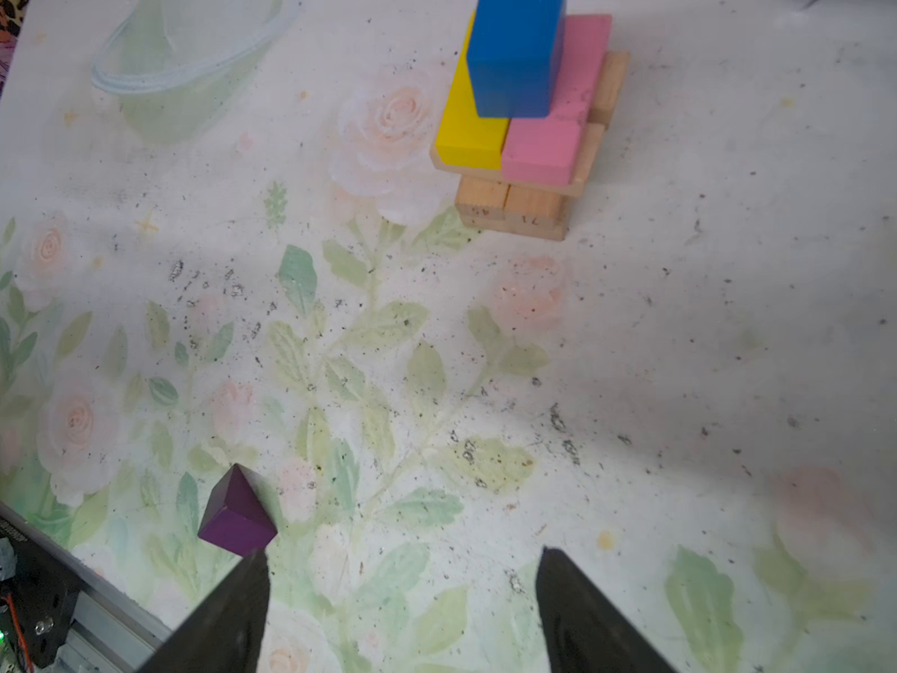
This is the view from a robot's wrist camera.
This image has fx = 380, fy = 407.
Q: Is the gripper pointing at the pink bar @ x=542, y=143 tightly enough, meaning within 5cm?
A: No.
Q: Would you say the purple block @ x=236, y=522 is less than 40cm from the gripper's fingertips?
A: Yes.
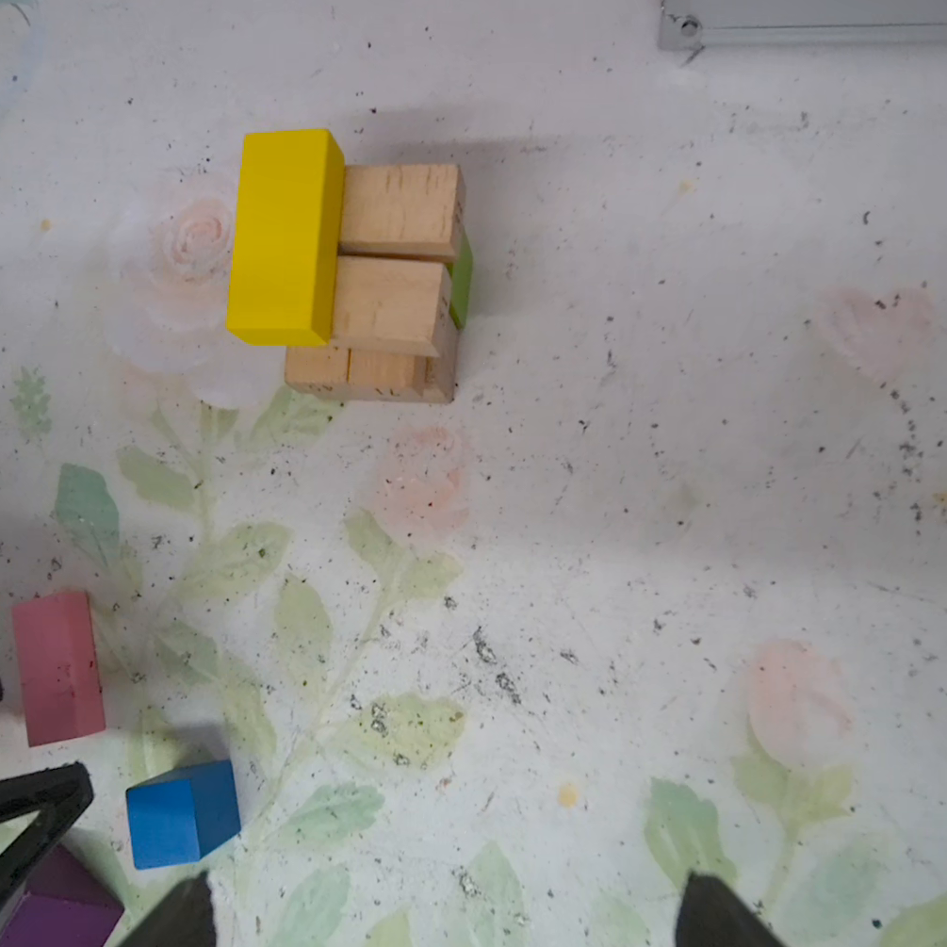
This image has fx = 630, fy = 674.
Q: Would you say the blue block @ x=178, y=808 is less than 10cm from the gripper's fingertips?
A: No.
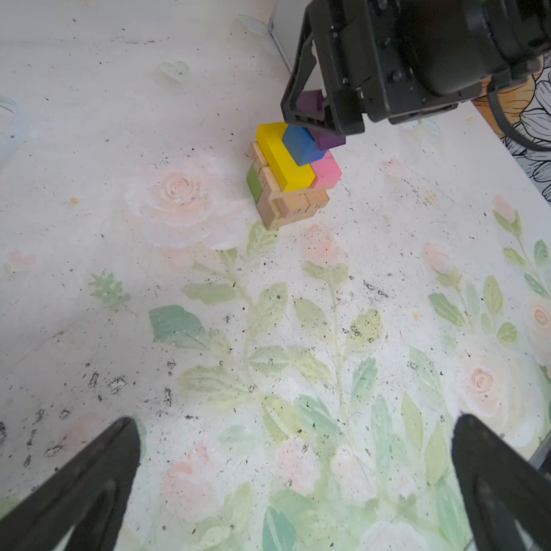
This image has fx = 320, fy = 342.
Q: Would you say the pink block @ x=327, y=170 is less than 10cm from the gripper's fingertips?
A: No.
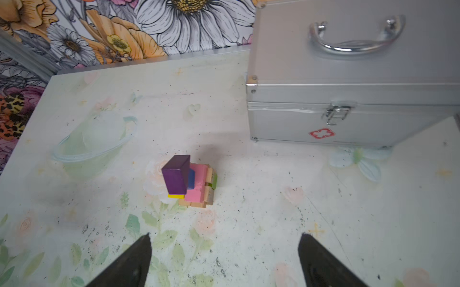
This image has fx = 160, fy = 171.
Q: Would you say the purple block @ x=175, y=170 is less than 29cm from the gripper's fingertips?
A: Yes.
